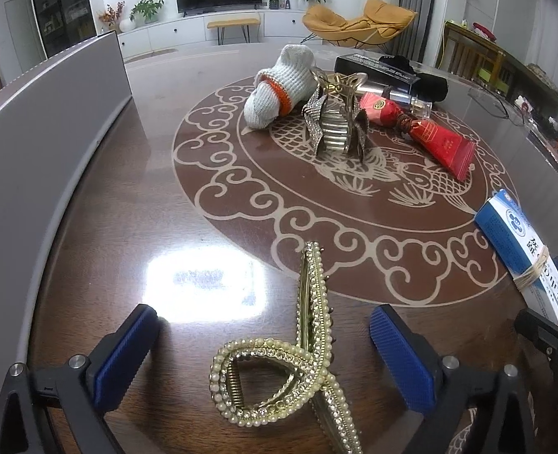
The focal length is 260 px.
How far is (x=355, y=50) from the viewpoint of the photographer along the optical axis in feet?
1.422

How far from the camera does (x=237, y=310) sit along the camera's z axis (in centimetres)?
11.6

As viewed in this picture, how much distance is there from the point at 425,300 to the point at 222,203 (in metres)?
0.134

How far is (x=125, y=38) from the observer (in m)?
1.834

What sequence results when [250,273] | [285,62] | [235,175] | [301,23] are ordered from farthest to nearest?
[301,23], [285,62], [235,175], [250,273]

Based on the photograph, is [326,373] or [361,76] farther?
[361,76]

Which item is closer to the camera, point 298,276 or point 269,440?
point 269,440

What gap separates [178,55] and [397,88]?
15.68 inches

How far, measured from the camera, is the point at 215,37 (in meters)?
2.028

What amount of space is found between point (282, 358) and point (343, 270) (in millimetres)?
66

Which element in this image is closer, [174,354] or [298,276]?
[174,354]

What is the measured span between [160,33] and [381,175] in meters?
2.959

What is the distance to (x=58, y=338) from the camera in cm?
9.4

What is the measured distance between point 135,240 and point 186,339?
0.228ft

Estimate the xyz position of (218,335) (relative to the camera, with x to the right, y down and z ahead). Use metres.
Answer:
(-0.027, 0.050, 0.108)

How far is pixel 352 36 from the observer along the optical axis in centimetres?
139.4

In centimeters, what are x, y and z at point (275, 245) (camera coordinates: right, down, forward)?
(-0.2, 1.0, 13.8)

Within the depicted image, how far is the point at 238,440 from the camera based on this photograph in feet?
0.259

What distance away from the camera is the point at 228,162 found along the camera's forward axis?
17.8cm

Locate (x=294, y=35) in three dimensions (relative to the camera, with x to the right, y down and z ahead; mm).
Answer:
(203, -2024, 2130)

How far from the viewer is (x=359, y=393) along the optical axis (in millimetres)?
93

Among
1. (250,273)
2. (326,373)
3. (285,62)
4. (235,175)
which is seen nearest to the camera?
(326,373)

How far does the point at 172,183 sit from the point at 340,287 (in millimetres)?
128
